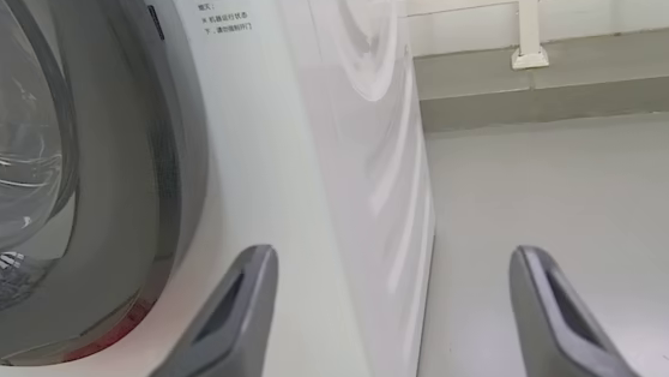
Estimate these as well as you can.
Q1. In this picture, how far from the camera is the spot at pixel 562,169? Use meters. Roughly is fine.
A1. 1.11 m

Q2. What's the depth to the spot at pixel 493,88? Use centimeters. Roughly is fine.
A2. 130 cm

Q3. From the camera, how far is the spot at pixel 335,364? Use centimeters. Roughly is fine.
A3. 52 cm

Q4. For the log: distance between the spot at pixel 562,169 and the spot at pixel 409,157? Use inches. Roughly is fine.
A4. 19 in

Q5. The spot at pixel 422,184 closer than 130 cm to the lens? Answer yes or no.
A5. yes

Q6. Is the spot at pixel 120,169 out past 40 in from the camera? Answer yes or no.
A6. no

